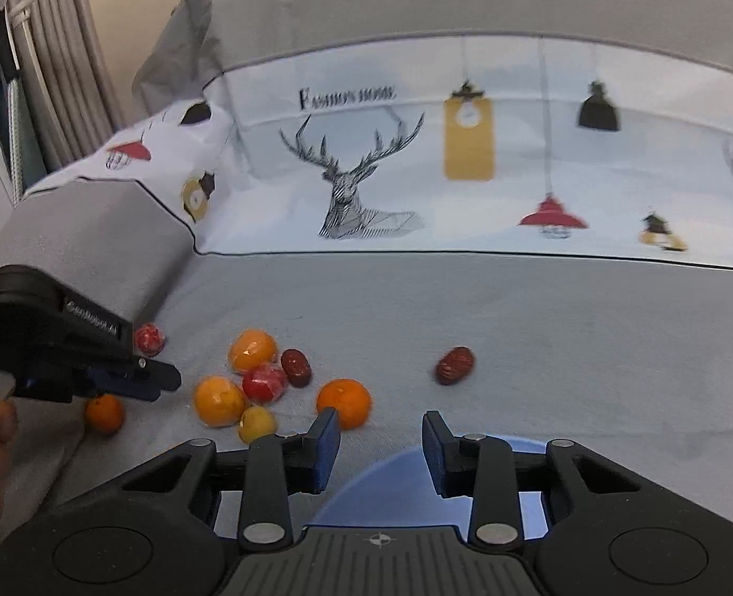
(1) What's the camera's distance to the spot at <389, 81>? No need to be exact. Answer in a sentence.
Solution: The distance from the camera to the spot at <389, 81> comes out to 46 cm.
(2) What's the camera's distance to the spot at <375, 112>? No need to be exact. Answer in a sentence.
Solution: The distance from the camera to the spot at <375, 112> comes out to 48 cm.
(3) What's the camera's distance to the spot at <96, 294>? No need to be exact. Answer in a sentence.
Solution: The distance from the camera to the spot at <96, 294> comes out to 33 cm.
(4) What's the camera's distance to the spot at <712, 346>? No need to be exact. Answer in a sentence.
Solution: The distance from the camera to the spot at <712, 346> comes out to 25 cm.
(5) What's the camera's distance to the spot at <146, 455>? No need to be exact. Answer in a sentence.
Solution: The distance from the camera to the spot at <146, 455> comes out to 27 cm.
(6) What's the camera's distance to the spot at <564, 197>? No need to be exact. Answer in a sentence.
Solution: The distance from the camera to the spot at <564, 197> comes out to 43 cm.
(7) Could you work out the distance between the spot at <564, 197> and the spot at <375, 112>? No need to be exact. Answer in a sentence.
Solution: The vector from the spot at <564, 197> to the spot at <375, 112> has a length of 26 cm.
